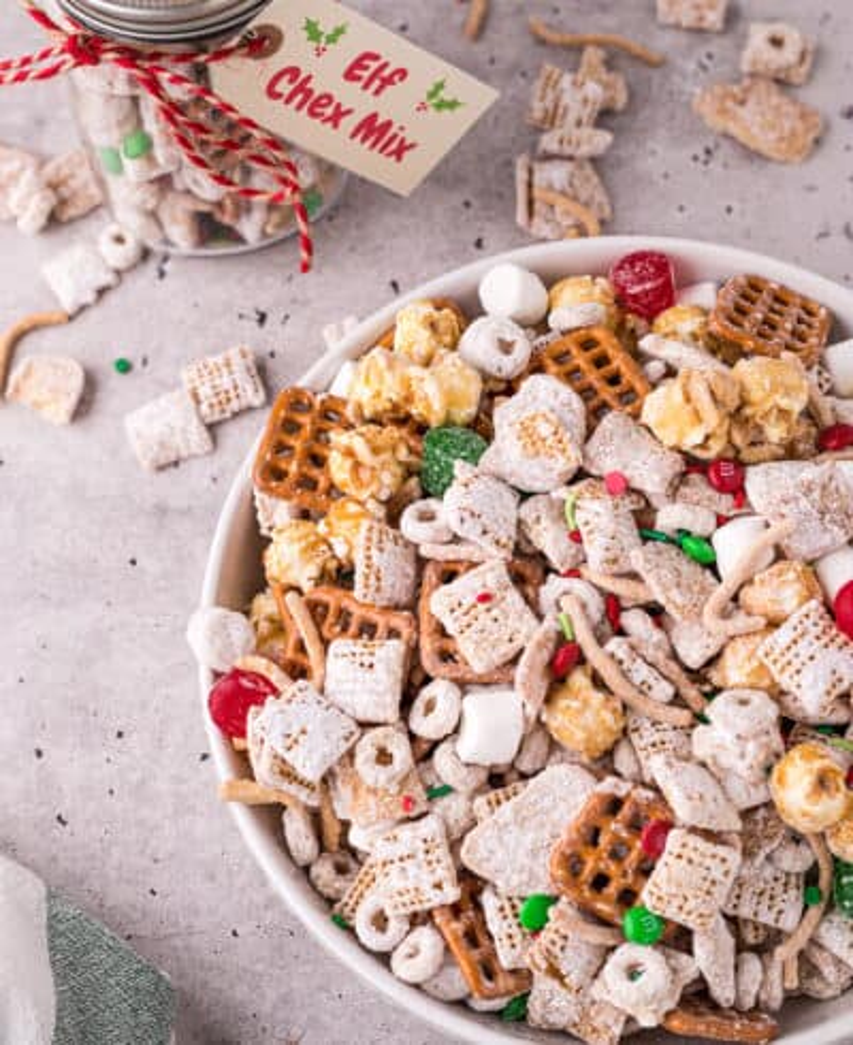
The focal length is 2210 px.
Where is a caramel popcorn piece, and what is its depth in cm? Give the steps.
Location: (694, 412)
Endpoints: (645, 423), (738, 397)
Apparent size = sqrt((738 - 645)^2 + (423 - 397)^2) = 97 px
Actual size: about 2.2 cm
Distance from the camera = focal length * actual size / apparent size = 2210 * 2.2 / 97 = 50.1 cm
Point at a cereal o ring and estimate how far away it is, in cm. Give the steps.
Location: (495, 346)
Endpoints: (463, 333), (529, 359)
Apparent size = sqrt((529 - 463)^2 + (359 - 333)^2) = 71 px
Actual size: about 1.6 cm
Distance from the camera = focal length * actual size / apparent size = 2210 * 1.6 / 71 = 49.8 cm
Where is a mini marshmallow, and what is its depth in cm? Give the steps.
Location: (491, 726)
Endpoints: (480, 764), (500, 689)
Apparent size = sqrt((500 - 480)^2 + (764 - 689)^2) = 78 px
Actual size: about 1.7 cm
Distance from the camera = focal length * actual size / apparent size = 2210 * 1.7 / 78 = 48.2 cm
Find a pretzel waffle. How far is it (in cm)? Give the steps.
Location: (335, 625)
Endpoints: (282, 632), (410, 615)
Apparent size = sqrt((410 - 282)^2 + (632 - 615)^2) = 129 px
Actual size: about 2.9 cm
Distance from the camera = focal length * actual size / apparent size = 2210 * 2.9 / 129 = 49.7 cm
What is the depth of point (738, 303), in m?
0.52
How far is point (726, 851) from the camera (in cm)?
46.9
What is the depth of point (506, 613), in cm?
48.8
